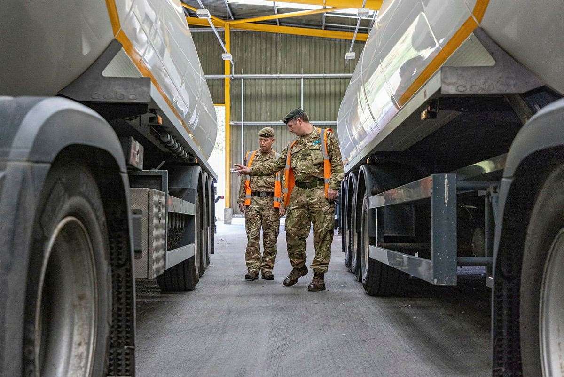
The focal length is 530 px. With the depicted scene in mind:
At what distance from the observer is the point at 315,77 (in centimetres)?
2286

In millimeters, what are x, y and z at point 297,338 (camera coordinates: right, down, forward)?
(105, 1004, 3539)

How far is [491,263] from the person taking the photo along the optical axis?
2816mm

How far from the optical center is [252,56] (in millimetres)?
23172

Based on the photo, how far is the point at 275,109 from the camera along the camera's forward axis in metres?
22.9

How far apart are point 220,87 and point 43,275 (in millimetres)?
22372

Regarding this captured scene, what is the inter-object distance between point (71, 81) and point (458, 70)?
1.90 metres

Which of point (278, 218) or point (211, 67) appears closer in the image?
point (278, 218)

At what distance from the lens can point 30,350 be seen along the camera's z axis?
1.29 meters

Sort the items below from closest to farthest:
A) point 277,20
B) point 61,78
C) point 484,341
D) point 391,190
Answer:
point 61,78 → point 484,341 → point 391,190 → point 277,20

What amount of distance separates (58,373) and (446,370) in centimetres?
201

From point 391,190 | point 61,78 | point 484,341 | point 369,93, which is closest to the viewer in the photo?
point 61,78

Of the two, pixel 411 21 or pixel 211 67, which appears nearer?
pixel 411 21

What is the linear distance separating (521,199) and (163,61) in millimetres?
2725

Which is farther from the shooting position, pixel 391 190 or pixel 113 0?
pixel 391 190

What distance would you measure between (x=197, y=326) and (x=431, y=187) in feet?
6.65

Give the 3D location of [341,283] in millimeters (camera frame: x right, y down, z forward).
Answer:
(695, 1098, 6137)

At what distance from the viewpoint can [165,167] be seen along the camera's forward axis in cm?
519

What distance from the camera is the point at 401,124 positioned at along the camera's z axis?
3.63 metres

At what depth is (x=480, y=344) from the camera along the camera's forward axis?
11.0ft

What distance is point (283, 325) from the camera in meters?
3.93

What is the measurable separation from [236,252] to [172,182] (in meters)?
5.27

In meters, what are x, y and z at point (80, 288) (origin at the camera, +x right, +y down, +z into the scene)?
(-0.64, 0.32, 1.69)
